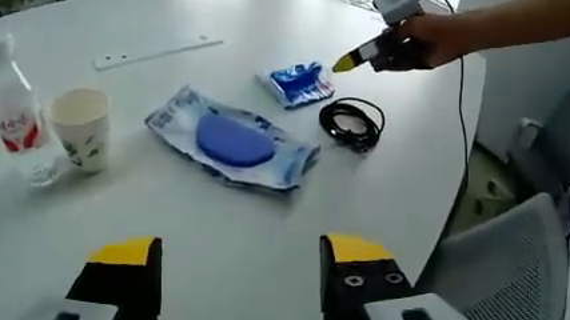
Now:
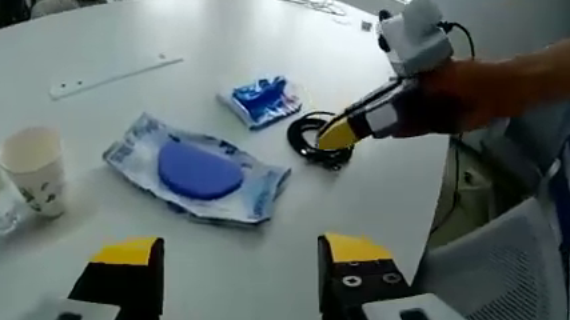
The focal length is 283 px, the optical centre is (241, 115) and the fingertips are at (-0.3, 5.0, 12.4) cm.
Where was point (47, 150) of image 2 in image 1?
[95, 107]
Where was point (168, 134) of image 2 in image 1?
[208, 106]
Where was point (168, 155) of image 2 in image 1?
[207, 125]
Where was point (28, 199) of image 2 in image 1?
[71, 153]
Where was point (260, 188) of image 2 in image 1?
[291, 160]
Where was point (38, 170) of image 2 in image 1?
[86, 123]
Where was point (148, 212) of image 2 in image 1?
[184, 174]
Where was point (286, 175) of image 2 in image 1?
[316, 151]
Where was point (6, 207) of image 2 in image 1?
[46, 162]
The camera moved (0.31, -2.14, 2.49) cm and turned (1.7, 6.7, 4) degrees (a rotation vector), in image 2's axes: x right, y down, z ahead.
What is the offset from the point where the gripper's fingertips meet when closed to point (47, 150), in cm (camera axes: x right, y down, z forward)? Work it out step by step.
Same point in image 1: (95, 107)
Lens distortion: too large to triangulate
Depth by eye ≈ 24.3 cm
Right of the camera ≈ -20.2 cm
Down from the camera ≈ 3.6 cm
Offset = (right, down, depth) - fingertips = (-20.2, 3.6, 24.3) - (-0.3, 5.0, 12.4) = (-19.9, -1.4, 11.9) cm
Between the fingers? no
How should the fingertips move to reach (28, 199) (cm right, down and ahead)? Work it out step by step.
Same point in image 1: (71, 153)
Lens distortion: too large to triangulate
Depth by eye ≈ 21.6 cm
Right of the camera ≈ -21.4 cm
Down from the camera ≈ 8.4 cm
Offset = (right, down, depth) - fingertips = (-21.4, 8.4, 21.6) - (-0.3, 5.0, 12.4) = (-21.1, 3.4, 9.2) cm
Between the fingers? no
